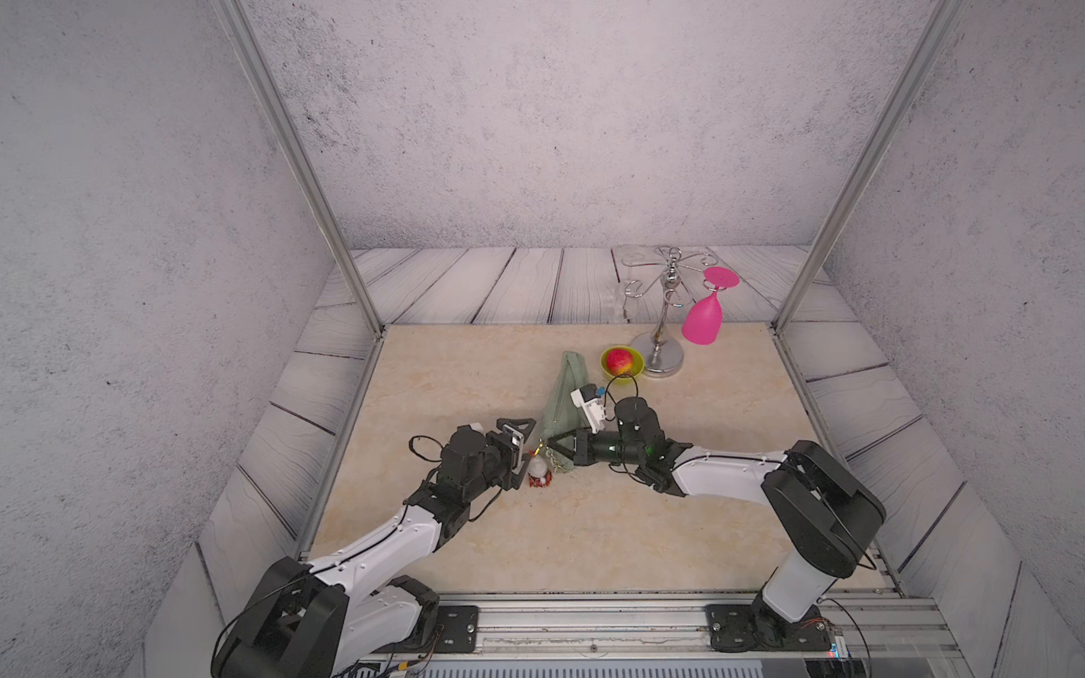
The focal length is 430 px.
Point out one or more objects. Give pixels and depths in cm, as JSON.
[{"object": "red apple", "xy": [620, 363], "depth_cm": 106.5}, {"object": "silver glass rack stand", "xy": [660, 354], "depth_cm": 114.8}, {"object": "pink wine glass", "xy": [701, 324], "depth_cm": 99.2}, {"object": "green bowl", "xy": [622, 365], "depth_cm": 106.8}]
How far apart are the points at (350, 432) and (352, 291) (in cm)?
37.9
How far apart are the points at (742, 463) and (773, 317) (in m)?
0.837
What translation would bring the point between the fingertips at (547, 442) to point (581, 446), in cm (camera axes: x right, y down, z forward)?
6.3, -0.3, -5.1
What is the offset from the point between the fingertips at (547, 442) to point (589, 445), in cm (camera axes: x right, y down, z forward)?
7.7, -0.9, -7.1
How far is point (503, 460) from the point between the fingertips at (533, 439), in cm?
11.0
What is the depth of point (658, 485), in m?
0.676
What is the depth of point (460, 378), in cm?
111.8
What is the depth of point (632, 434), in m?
0.707
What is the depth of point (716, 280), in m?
0.908
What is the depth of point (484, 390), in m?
1.100
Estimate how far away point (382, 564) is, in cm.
50.3
